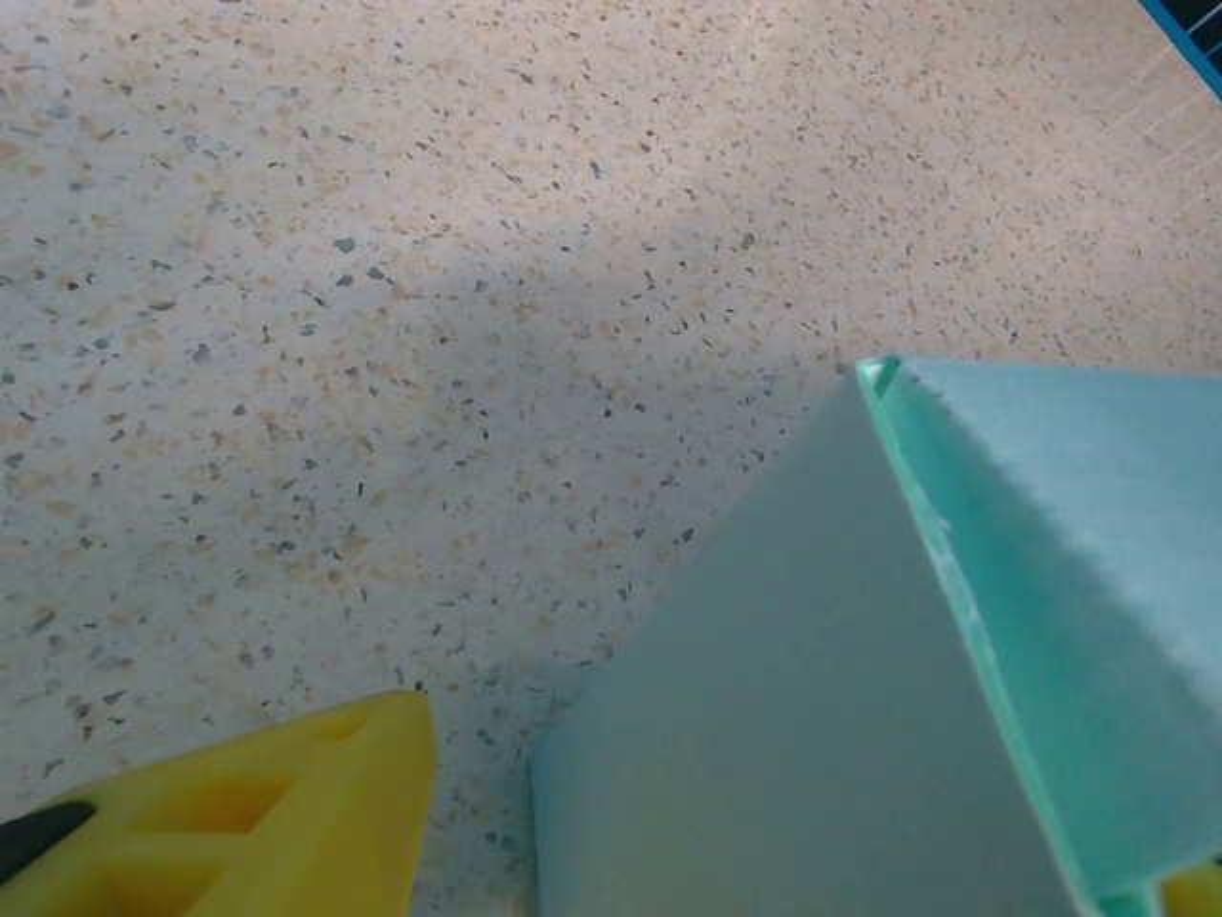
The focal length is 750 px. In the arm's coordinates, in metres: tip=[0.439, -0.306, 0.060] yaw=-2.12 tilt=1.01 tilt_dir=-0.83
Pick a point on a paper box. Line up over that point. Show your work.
Paper box: at (820, 709)
Going straight down, the gripper lands at: (621, 730)
Error right in the image ≈ 0.003 m
Error up in the image ≈ -0.002 m
Image right, in the arm's axes = (cos(yaw), sin(yaw)) = (cos(-2.12), sin(-2.12)) = (-0.522, -0.853)
Image up, in the arm's axes = (-sin(yaw), cos(yaw)) = (0.853, -0.522)
Move = error right × image right + error up × image up = 0.003 × (-0.522, -0.853) + (-0.002) × (0.853, -0.522) = (-0.003, -0.002) m
New position = tip + move = (0.439, -0.306) + (-0.003, -0.002) = (0.436, -0.308) m
Length of the move = √((-0.003)² + (-0.002)²) = 0.004 m
Lined up before the move (within 0.02 m)? 0.004 < 0.02, so yes
